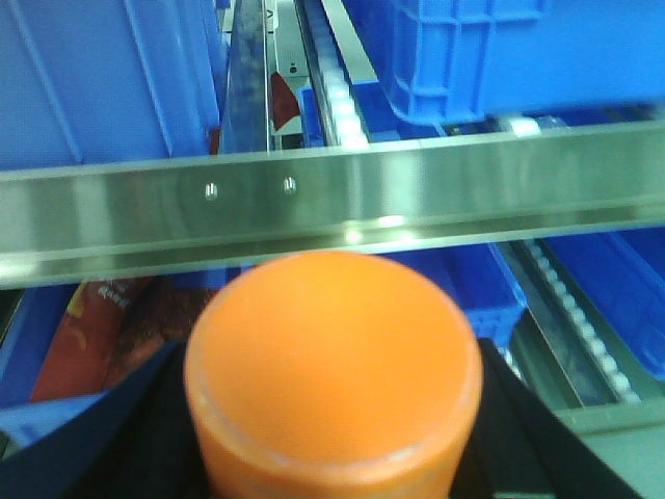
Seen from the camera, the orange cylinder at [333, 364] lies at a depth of 8 cm.
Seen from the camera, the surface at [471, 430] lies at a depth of 8 cm.
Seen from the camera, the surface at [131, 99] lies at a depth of 35 cm.
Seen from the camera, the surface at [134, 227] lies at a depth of 38 cm.
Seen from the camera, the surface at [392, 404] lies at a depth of 7 cm.
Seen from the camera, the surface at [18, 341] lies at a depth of 77 cm.
